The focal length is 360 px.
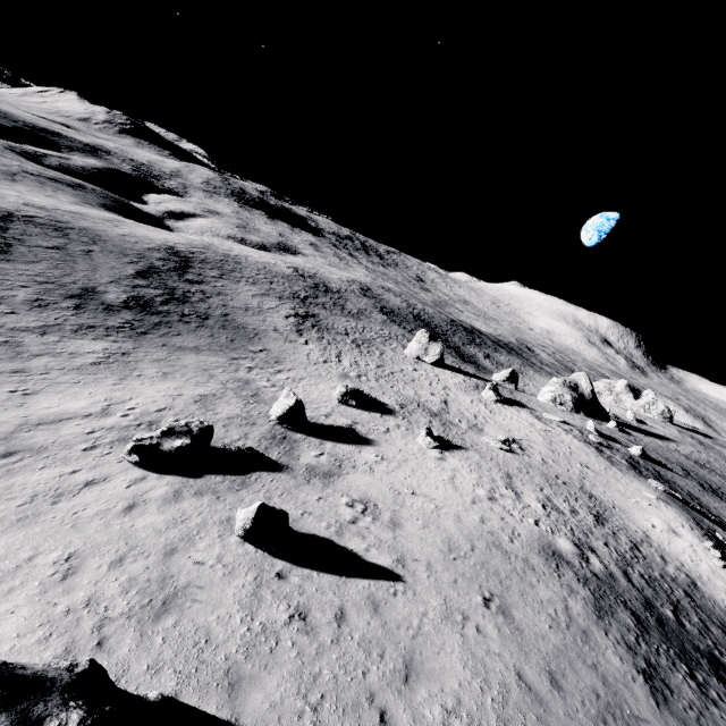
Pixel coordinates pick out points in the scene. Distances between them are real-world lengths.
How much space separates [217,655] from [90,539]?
515 cm

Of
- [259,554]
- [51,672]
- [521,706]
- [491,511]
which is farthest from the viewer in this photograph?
[491,511]

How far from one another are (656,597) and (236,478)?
18.7 meters

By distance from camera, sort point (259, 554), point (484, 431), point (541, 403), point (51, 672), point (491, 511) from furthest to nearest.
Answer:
point (541, 403) → point (484, 431) → point (491, 511) → point (259, 554) → point (51, 672)

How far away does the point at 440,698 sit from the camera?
8070 millimetres

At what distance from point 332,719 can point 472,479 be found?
54.0ft

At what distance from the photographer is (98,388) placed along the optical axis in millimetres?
19922

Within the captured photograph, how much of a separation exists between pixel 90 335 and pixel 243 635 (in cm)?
2685

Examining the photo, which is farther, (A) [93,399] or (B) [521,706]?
(A) [93,399]

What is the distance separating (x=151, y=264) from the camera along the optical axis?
46156 millimetres

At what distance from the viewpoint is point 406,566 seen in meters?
12.0

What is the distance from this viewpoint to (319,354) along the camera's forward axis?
44.0 meters

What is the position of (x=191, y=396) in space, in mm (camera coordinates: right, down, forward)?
(-10837, 2110, 22891)

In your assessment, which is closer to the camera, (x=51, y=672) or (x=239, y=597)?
(x=51, y=672)

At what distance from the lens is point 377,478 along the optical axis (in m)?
18.5

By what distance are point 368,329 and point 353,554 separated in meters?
53.3

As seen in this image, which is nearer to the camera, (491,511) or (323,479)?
(323,479)

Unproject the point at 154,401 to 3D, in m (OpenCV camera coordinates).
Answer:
(-11.82, 2.16, 20.61)

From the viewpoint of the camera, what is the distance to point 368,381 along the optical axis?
130 ft

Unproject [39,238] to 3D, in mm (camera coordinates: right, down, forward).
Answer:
(-34126, -13089, 38250)

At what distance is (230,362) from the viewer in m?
32.9

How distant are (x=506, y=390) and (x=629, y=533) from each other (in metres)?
35.6

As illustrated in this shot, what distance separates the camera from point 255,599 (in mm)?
9172
